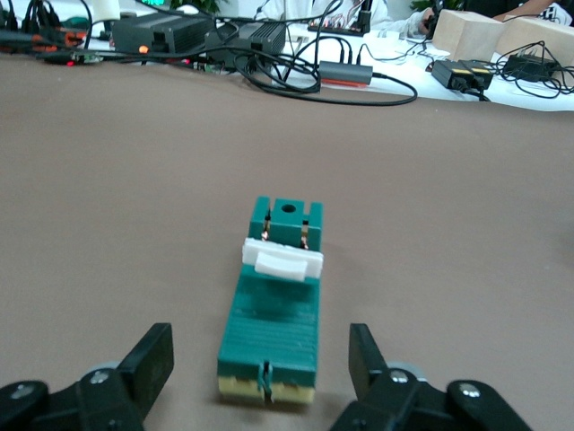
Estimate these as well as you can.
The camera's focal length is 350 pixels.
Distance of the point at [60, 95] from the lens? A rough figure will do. 46cm.
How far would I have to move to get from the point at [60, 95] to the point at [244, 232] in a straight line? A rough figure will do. 38cm.
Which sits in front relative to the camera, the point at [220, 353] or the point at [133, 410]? The point at [133, 410].
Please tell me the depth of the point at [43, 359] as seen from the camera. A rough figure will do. 17cm.
